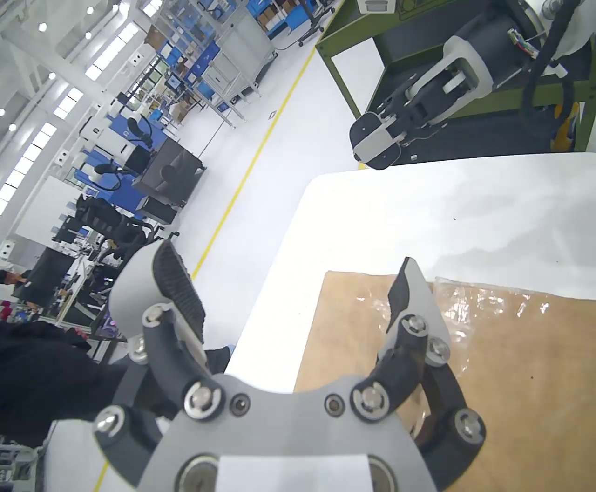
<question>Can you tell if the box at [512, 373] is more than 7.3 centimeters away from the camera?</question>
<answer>Yes.</answer>
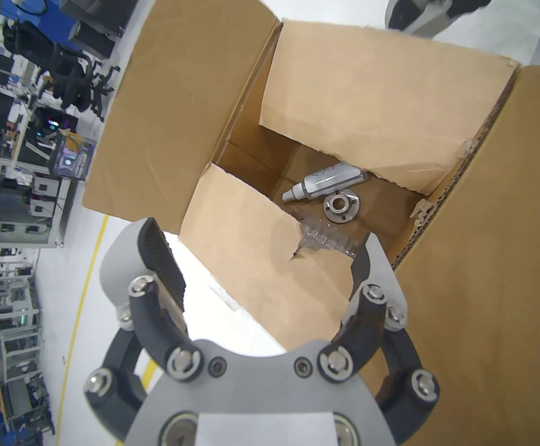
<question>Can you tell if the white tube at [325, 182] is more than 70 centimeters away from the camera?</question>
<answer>No.</answer>
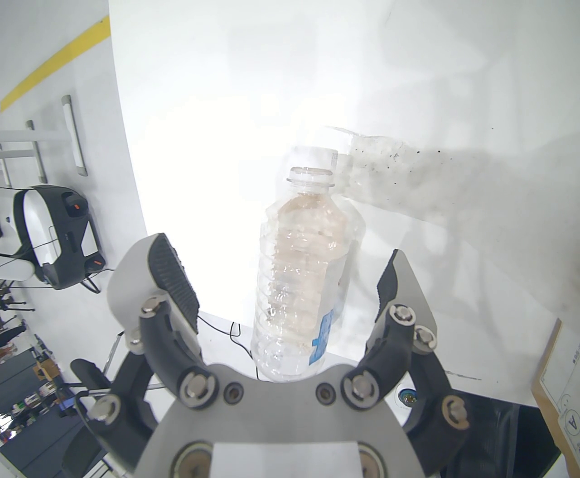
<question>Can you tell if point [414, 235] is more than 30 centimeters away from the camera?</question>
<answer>No.</answer>
